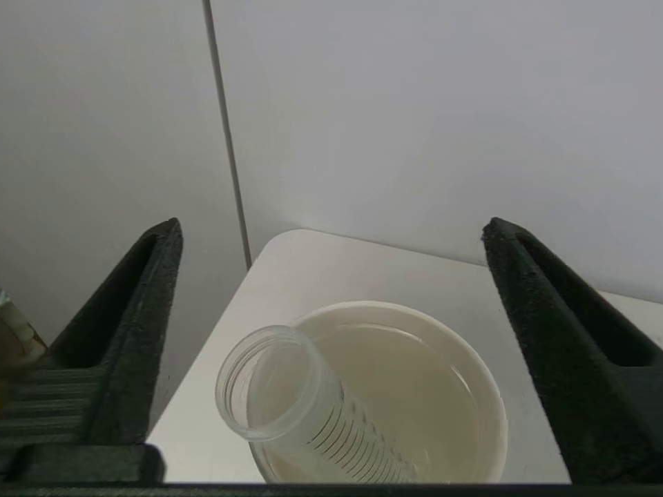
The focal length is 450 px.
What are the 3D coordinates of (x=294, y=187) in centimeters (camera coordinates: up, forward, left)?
(4.4, 31.9, 2.7)

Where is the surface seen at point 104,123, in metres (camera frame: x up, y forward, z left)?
(0.099, 0.337, 0.179)

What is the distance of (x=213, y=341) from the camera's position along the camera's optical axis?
0.287 metres

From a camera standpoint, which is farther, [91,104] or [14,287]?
[14,287]

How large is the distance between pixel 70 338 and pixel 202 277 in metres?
0.367

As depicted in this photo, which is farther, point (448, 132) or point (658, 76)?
point (448, 132)

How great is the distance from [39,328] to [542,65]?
749 mm

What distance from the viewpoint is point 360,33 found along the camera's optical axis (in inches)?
9.30

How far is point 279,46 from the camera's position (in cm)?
25.3

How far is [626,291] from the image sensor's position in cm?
29.7

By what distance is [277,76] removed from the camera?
0.265m

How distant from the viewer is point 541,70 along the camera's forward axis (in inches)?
8.84

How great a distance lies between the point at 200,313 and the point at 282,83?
0.979 ft

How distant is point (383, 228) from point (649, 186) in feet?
0.494

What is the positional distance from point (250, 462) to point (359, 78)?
21.7 cm

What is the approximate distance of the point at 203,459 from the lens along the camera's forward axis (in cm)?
23.0

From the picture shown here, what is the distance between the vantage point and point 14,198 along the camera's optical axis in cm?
44.5

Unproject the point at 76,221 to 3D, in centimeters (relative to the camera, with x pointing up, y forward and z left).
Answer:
(2.8, 44.2, 26.6)

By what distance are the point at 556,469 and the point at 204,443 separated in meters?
0.176

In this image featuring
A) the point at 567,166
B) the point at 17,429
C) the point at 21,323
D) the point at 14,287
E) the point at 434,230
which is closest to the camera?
the point at 17,429

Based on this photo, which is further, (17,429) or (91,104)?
(91,104)

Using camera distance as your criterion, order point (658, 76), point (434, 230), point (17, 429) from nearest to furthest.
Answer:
1. point (17, 429)
2. point (658, 76)
3. point (434, 230)

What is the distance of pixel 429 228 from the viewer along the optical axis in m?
0.307
